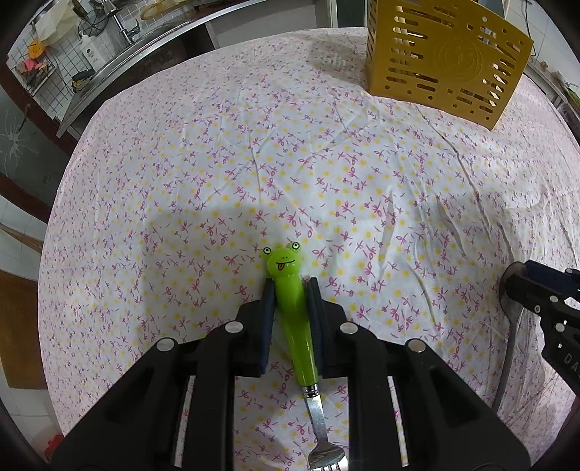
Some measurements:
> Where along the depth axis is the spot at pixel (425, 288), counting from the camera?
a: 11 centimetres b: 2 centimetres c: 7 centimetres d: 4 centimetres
a
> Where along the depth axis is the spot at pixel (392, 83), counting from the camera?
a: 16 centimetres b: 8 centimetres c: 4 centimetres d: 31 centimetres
a
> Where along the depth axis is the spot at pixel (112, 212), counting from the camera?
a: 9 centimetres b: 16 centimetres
b
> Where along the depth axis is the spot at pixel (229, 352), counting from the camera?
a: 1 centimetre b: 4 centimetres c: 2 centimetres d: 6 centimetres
d
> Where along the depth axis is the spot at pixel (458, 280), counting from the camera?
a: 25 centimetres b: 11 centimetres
b
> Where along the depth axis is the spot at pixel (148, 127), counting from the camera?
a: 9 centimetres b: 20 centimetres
b
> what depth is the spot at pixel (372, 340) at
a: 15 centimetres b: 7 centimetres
b
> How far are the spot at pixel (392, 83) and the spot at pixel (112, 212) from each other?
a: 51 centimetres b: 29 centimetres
b
